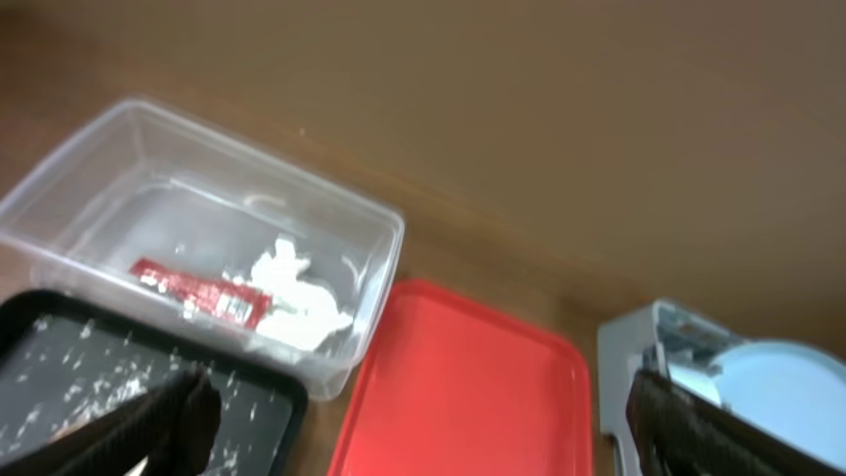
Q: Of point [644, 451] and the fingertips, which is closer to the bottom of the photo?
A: point [644, 451]
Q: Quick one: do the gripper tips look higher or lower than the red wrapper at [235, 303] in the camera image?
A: lower
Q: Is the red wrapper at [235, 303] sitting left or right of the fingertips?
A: left
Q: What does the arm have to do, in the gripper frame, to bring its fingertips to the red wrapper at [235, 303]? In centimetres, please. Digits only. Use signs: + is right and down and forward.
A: [-18.8, 17.5, 28.5]
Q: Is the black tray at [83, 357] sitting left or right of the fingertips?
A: left
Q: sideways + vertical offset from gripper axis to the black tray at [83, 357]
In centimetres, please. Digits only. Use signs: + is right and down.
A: [-30.9, 19.5]
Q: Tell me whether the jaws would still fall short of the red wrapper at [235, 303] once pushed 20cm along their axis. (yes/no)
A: yes
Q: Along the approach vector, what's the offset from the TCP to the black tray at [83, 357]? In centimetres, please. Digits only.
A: 22.7
